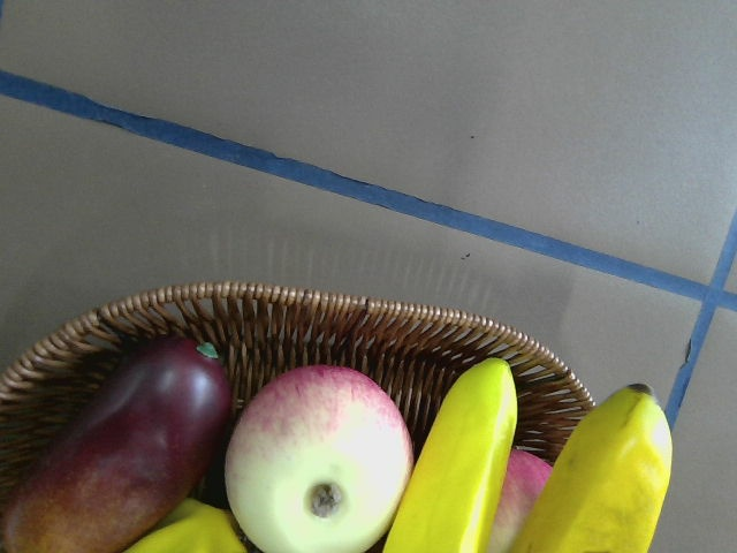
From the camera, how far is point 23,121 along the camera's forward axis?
236 mm

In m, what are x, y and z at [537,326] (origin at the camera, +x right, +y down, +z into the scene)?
(0.094, 0.029, 0.300)

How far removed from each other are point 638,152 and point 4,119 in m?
0.317

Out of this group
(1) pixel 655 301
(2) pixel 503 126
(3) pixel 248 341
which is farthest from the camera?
(1) pixel 655 301

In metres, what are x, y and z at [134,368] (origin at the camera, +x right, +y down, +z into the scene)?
(-0.094, 0.037, 0.212)

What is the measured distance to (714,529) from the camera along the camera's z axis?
1.138 feet

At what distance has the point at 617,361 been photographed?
1.028 feet

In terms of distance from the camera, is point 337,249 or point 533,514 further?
point 337,249

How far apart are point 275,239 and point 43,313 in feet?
0.372

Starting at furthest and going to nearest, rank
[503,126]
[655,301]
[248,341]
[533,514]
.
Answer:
[655,301]
[503,126]
[248,341]
[533,514]

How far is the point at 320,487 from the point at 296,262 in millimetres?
110

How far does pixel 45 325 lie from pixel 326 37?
191mm

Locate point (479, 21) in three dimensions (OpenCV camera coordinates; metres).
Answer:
(0.055, -0.128, 0.268)

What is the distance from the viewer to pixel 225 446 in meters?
0.228

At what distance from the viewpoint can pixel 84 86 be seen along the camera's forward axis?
0.239 metres

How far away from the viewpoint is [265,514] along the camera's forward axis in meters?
0.206

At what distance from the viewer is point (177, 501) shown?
218 millimetres

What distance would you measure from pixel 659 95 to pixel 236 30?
22.6cm

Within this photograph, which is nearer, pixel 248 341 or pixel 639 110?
pixel 248 341

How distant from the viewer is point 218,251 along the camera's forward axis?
26.0 cm

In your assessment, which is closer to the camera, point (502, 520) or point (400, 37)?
point (502, 520)

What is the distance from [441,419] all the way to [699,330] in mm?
192

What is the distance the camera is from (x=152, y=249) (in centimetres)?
25.4
